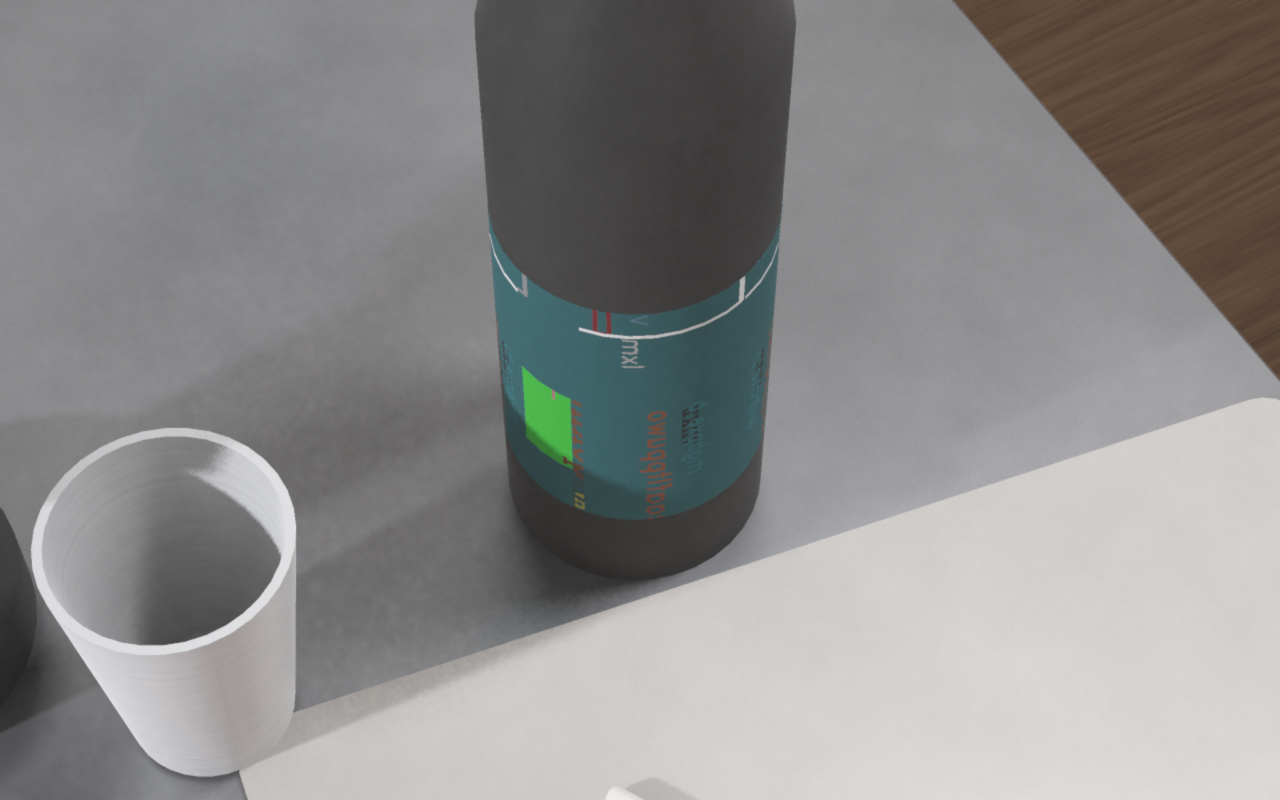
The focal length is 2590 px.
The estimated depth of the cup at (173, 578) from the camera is 833 mm.
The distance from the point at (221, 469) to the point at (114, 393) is 143 mm.
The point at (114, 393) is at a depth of 918 mm.
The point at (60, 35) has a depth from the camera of 1011 mm.
